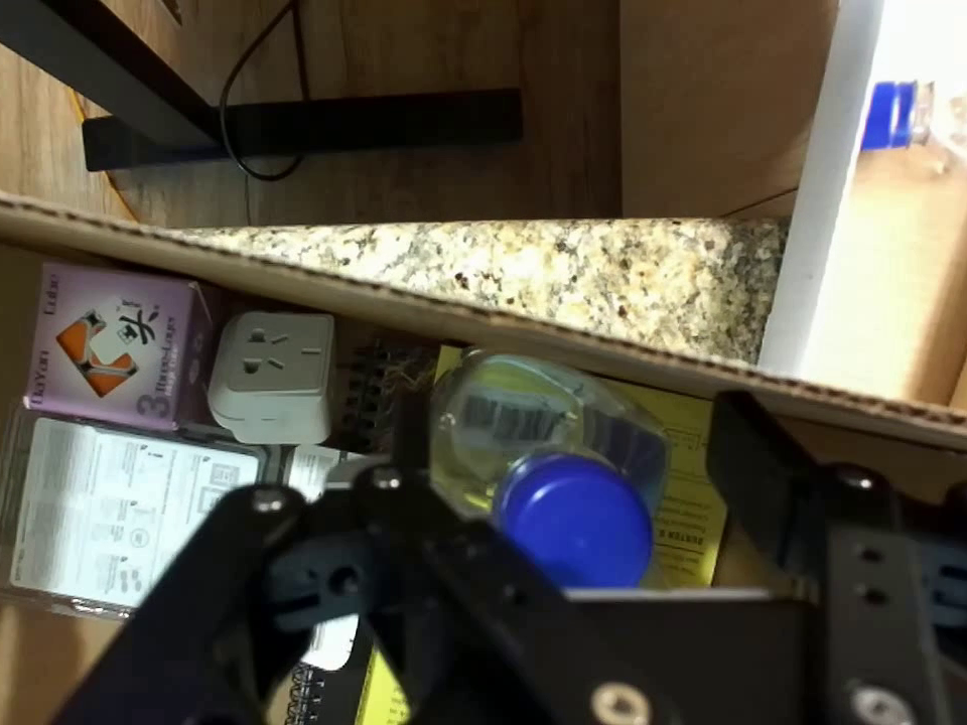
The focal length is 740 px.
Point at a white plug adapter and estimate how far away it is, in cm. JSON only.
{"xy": [273, 373], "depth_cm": 31.0}
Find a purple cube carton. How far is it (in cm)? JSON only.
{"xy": [115, 347], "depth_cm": 29.6}
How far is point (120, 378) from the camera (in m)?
0.297
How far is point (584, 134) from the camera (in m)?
1.162
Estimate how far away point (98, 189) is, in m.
1.185
